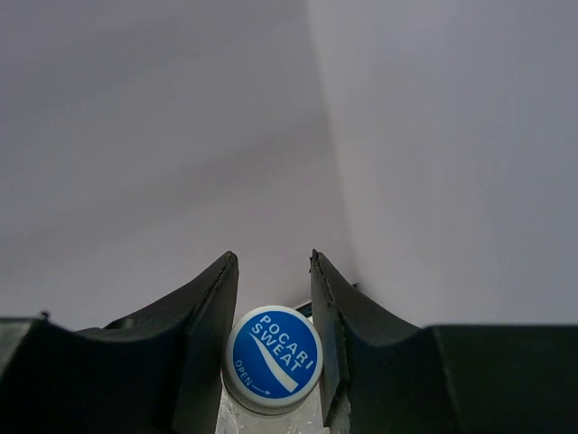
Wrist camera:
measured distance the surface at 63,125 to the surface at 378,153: 39.9 centimetres.
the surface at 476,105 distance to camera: 27.4 centimetres.
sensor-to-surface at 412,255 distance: 47.6 centimetres.
